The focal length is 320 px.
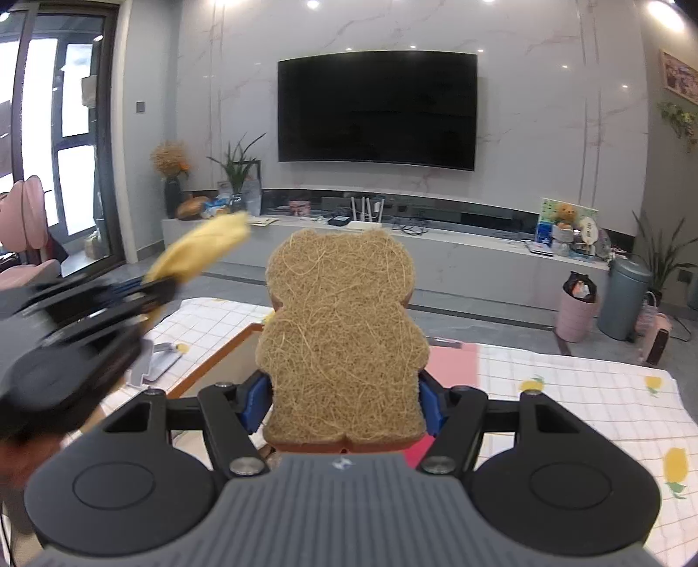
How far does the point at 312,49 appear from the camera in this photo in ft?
5.253

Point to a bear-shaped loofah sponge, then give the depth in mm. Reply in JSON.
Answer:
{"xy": [343, 340], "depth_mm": 112}

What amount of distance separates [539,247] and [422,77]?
1.139 meters

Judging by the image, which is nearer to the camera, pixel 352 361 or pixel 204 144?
pixel 352 361

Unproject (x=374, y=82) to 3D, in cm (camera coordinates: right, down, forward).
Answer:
(16.0, -118.0, 153.2)

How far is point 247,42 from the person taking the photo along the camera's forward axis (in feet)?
5.551

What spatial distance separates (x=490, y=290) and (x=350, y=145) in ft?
3.713

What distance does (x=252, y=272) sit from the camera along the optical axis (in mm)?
2051

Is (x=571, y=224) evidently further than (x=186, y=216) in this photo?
No

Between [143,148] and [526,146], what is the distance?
9.013ft

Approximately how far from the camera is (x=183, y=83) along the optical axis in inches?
77.74

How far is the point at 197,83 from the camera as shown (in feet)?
6.386

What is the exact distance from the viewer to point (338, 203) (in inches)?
79.40

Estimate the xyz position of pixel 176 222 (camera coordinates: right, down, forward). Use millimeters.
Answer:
(-1325, -566, 2263)

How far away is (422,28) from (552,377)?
187.6 cm

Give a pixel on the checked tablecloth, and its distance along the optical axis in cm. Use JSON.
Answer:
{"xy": [589, 393], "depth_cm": 46.1}

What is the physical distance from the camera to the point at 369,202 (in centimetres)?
190.9

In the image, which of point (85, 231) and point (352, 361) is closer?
point (352, 361)

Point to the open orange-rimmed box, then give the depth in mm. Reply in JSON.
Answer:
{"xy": [227, 358], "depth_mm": 419}

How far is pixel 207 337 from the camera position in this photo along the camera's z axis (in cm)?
62.4
